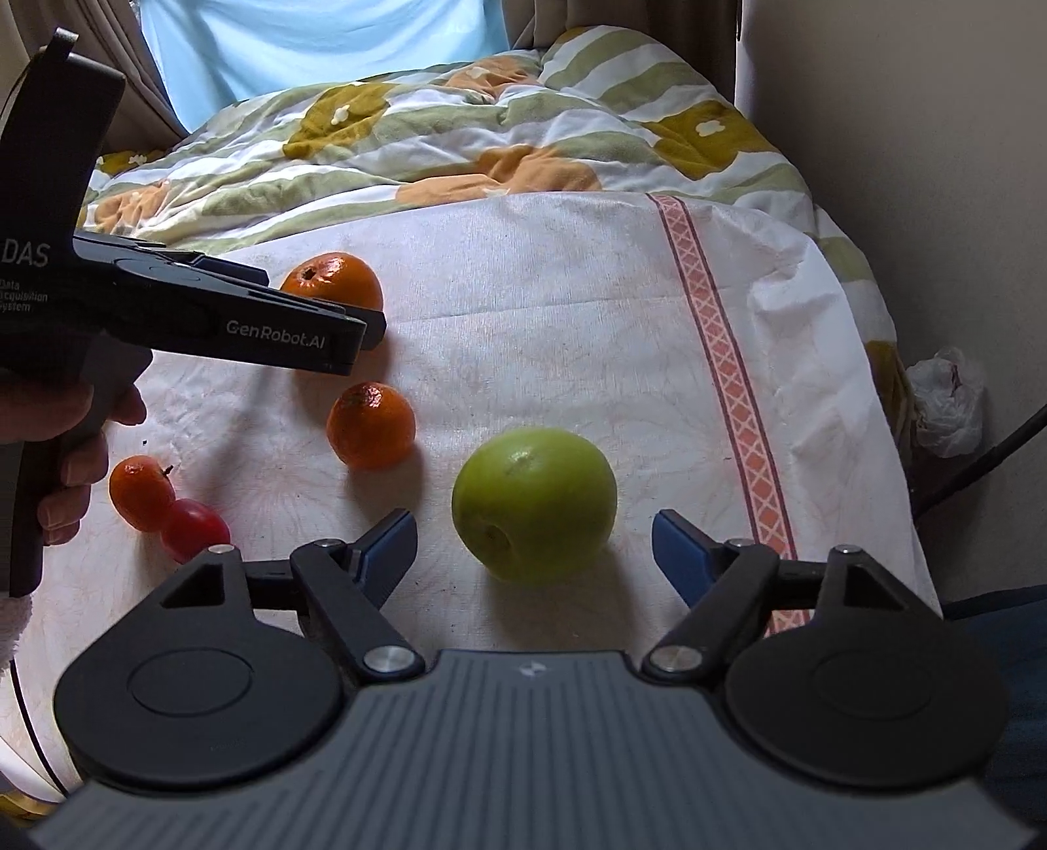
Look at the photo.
Q: Given that the white cloth at column 561, row 308 won't move, must the orange at column 368, row 420 go left or right to reach it?
A: Right
Q: If the robot picked up the red fruit at column 194, row 526, which way would it have to carry it in the image to reach the white cloth at column 561, row 308, down or up?
A: Up
Q: Looking at the white cloth at column 561, row 308, would the red fruit at column 194, row 526 have to come closer to the camera or go farther from it to end up there?
A: Farther
